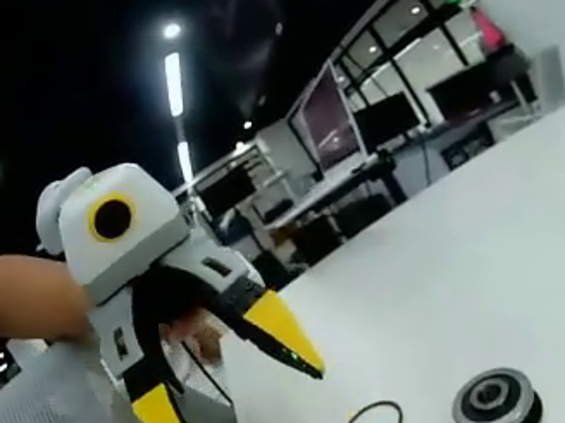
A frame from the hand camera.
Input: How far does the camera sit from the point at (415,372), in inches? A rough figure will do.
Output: Approximately 8 in.
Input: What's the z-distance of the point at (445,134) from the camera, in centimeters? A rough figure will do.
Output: It's 196 cm away.
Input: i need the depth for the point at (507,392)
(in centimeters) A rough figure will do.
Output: Somewhere near 13 cm.
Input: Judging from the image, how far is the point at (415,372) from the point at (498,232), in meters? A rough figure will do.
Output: Looks like 0.20 m.
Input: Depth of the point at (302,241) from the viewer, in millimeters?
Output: The camera is 3346 mm from the point at (302,241).
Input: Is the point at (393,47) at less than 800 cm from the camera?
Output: Yes
